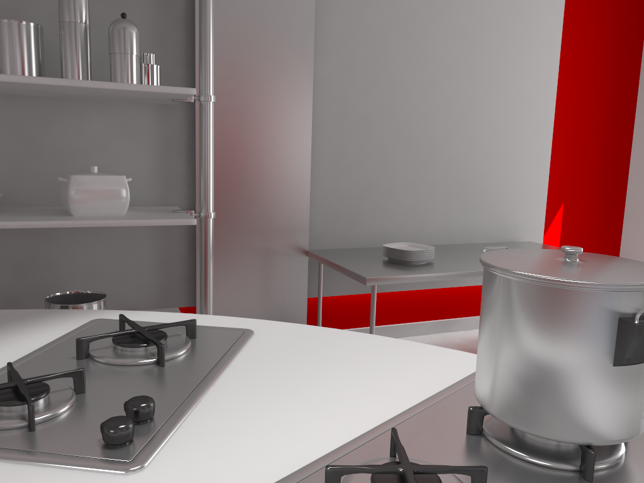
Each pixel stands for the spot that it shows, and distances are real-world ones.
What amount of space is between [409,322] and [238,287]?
1.38 m

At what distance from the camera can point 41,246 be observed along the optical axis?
2564 millimetres

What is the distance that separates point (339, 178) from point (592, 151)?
2.23 metres

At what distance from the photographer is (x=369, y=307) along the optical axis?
3.63 metres

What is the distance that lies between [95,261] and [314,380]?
2.17m

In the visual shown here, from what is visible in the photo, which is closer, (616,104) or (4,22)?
(4,22)

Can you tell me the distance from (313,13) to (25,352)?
2.40 m

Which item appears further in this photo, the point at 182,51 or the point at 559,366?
the point at 182,51

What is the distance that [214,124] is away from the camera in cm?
271

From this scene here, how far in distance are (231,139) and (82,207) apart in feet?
2.74

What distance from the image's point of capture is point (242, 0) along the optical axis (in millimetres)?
2671

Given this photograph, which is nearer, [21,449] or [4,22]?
[21,449]

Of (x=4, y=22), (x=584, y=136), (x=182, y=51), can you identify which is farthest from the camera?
(x=584, y=136)

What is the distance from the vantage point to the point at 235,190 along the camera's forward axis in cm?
280

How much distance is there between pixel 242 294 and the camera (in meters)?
2.90

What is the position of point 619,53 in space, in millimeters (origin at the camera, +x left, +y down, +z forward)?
(-2192, -1385, 4114)

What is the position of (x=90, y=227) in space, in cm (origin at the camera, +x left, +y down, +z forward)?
(109, -6, 263)

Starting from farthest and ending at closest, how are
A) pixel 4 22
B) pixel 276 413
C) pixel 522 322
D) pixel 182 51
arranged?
pixel 182 51
pixel 4 22
pixel 276 413
pixel 522 322

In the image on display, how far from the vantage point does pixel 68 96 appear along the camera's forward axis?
2.40 m

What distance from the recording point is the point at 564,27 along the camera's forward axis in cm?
389

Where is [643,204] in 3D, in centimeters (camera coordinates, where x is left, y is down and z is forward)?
(-244, -28, 423)

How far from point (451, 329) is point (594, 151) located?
1.74 metres

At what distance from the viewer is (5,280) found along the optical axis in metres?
2.53
